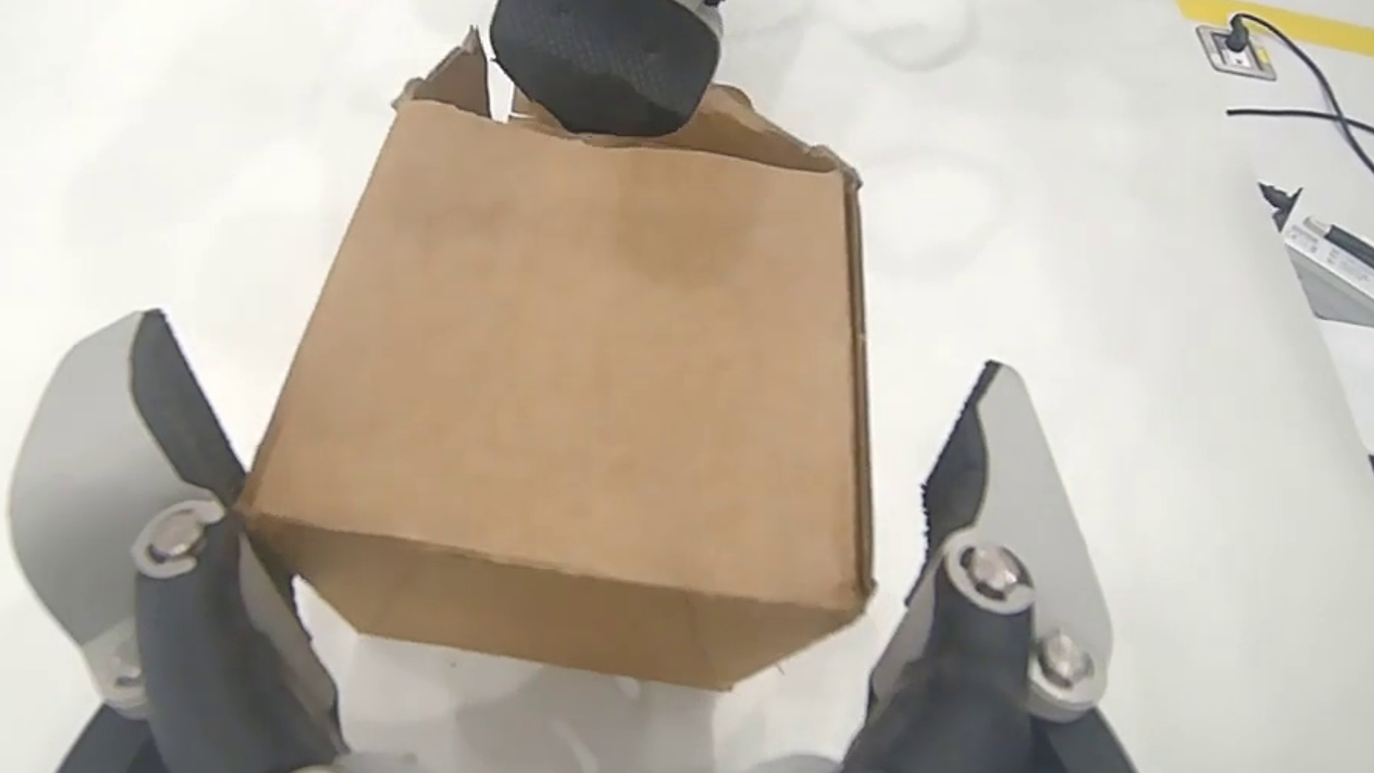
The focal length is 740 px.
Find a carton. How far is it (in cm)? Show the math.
Pixel: (598, 311)
Opposite edges: (313, 315), (867, 422)
Span in pixels = √((867 - 313)² + (422 - 315)²) = 564 px
Real span ≈ 8.1 cm
Depth = focal length · real span / span in pixels = 740 · 8.1 / 564 = 10.6 cm
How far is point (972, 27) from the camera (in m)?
0.294
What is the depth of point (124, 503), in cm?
8.4
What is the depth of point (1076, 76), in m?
0.281
